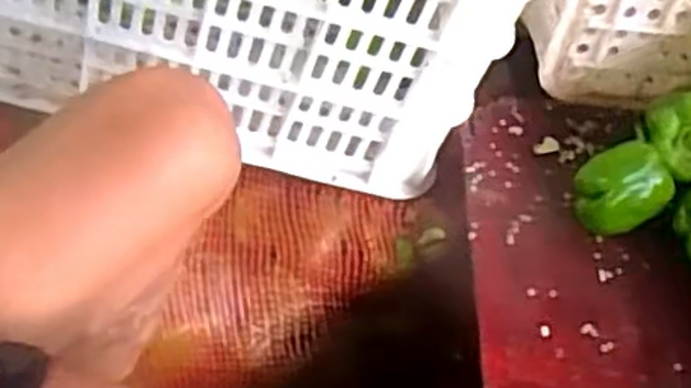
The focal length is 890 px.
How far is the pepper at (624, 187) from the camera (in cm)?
64.2
